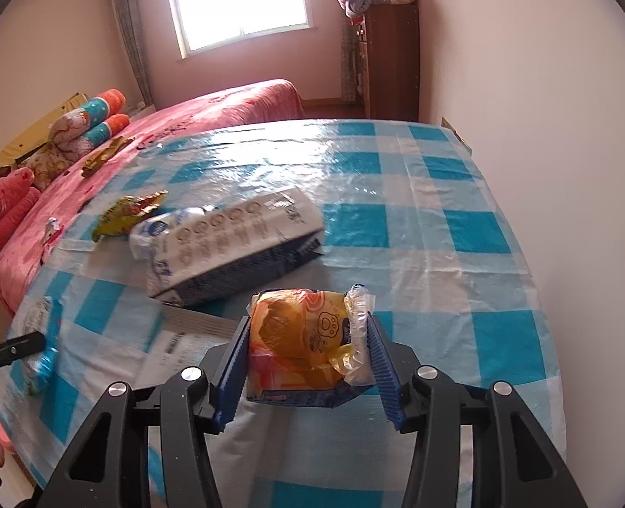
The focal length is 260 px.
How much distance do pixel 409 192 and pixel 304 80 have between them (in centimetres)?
259.6

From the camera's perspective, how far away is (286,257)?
18.0 centimetres

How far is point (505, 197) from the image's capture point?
0.555m

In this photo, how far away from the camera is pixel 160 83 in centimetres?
221.4

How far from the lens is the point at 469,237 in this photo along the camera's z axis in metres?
0.200

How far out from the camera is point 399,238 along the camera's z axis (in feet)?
0.680

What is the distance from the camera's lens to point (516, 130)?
0.450 meters

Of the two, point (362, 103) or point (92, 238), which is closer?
point (92, 238)

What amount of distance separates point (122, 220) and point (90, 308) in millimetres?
105

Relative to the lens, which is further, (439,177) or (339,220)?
(439,177)

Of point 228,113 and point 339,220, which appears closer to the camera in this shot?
point 339,220

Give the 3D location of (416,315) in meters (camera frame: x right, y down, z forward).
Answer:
(0.068, 0.040, 0.159)

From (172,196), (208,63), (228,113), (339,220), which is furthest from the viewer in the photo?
(208,63)

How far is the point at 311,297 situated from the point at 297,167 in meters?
0.222

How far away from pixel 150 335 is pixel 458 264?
0.242 metres

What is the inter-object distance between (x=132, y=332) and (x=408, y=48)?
1678 millimetres

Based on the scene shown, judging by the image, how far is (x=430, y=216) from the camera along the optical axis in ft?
0.729

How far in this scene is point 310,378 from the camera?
0.097 m

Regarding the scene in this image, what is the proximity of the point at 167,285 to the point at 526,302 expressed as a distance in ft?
0.854

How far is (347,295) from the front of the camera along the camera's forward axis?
5.05 inches

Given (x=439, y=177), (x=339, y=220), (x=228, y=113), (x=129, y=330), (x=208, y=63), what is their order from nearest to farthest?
(x=129, y=330), (x=339, y=220), (x=439, y=177), (x=228, y=113), (x=208, y=63)

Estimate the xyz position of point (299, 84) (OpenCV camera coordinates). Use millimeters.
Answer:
(-128, -1701, 2262)

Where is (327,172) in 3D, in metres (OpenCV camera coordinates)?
(0.017, -0.090, 0.285)
